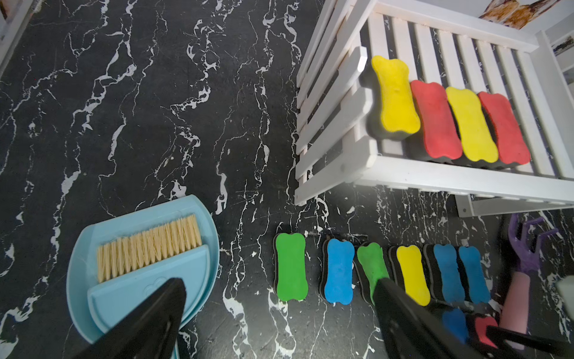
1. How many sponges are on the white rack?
There are four sponges on the white rack.
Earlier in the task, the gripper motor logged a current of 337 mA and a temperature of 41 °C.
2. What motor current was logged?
The logged motor current was 337 mA.
3. How far back from the lens is the brush at column 139, row 249? Reply in plain English.
The camera is 8.9 in from the brush at column 139, row 249.
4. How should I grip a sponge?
Gently, by its narrow middle.
5. How wide does the brush at column 139, row 249 measure? Reply in plain English.
About 1.4 in.
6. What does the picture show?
A gripper's view of a dark marbled surface with colourful sponges, a white slatted rack, and a light blue dustpan with a brush.
